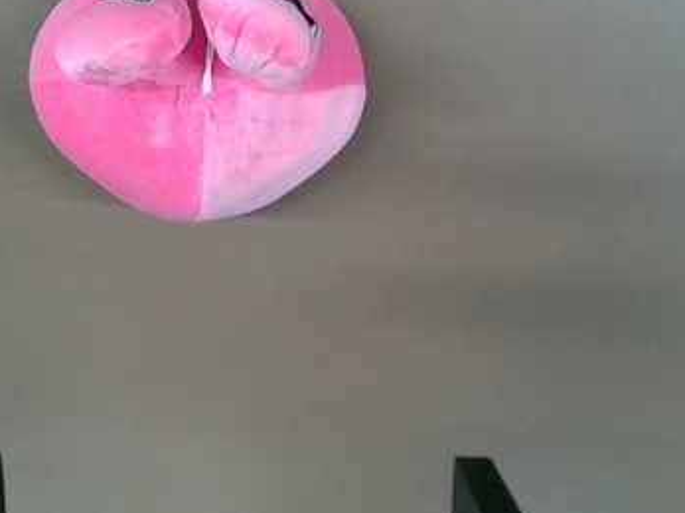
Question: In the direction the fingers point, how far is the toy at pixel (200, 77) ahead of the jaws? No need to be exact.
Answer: 0.20 metres.

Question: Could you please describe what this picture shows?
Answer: The picture shows part of a soft, two-tone pink plush object at the top left of a plain gray-brown surface, with dark gripper tips peeking in at the bottom edge.

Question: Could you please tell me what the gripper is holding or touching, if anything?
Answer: The gripper does not appear to be holding or touching anything.

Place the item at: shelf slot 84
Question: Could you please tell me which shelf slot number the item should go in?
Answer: Slot 84

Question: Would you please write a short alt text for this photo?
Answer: A pink plush object lies on a plain grayish surface, with dark gripper tips at the bottom edge.

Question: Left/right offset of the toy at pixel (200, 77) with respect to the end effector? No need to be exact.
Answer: 0.03 metres to the left.

